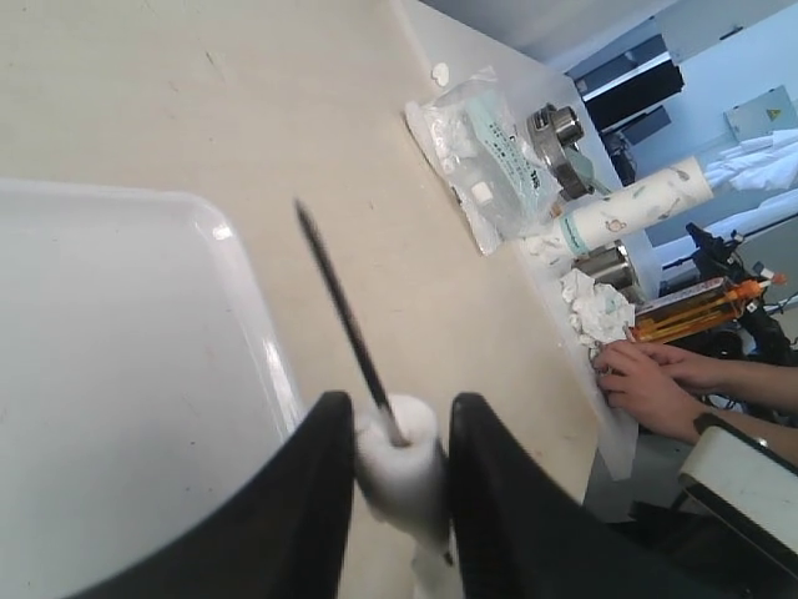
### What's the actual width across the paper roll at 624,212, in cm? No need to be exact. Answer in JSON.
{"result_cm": 6}

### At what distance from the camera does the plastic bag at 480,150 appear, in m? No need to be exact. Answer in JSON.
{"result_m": 0.79}

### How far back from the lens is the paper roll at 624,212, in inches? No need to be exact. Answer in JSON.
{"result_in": 34}

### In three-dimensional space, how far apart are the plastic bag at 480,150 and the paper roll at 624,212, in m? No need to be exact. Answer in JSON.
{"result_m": 0.24}

